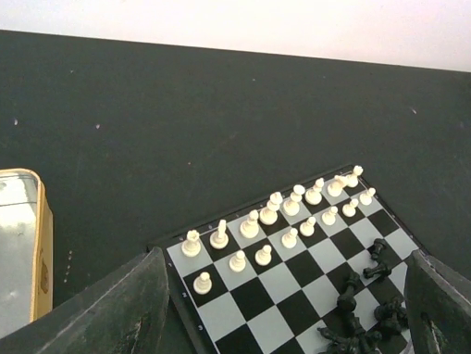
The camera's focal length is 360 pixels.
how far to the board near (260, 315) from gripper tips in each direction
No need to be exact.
Left 3cm / down 20cm / forward 16cm.
